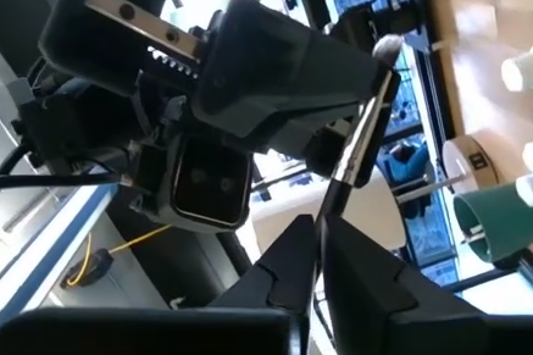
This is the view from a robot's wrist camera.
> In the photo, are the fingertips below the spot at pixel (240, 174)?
yes
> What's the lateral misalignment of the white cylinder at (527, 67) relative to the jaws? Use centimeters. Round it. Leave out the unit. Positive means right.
18
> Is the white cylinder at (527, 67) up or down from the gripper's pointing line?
up
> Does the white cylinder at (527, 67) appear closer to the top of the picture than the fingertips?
yes
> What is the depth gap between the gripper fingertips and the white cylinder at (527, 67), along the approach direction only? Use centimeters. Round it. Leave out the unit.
21
